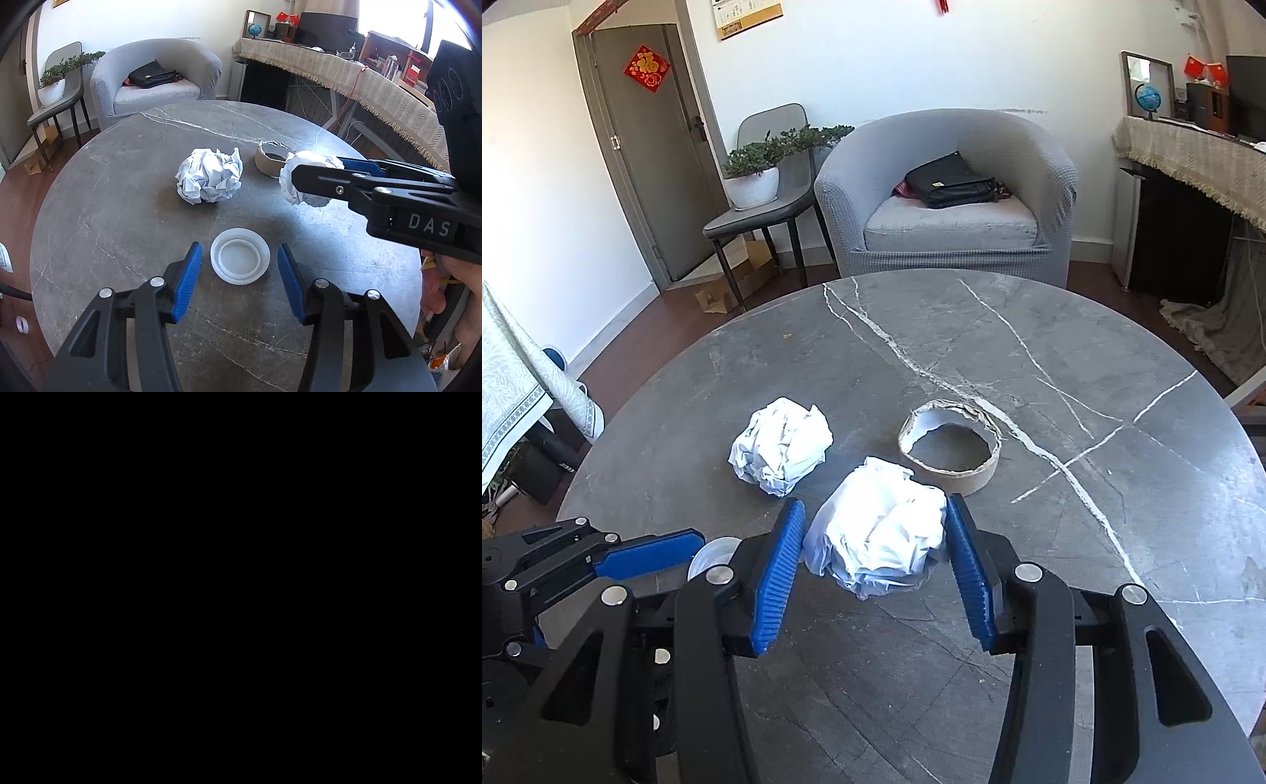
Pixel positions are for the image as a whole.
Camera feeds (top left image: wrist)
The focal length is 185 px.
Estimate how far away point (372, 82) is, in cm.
49.7
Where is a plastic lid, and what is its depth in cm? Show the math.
Position in the image: (240, 259)
Edge pixels: (218, 235), (260, 277)
Size in pixels = √((260 − 218)² + (277 − 235)²) = 59 px
Real size ≈ 4.2 cm
Distance from the camera = focal length × real size ÷ size in pixels = 185 × 4.2 ÷ 59 = 13.2 cm
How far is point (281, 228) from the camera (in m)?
0.152
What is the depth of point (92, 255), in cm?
10.5
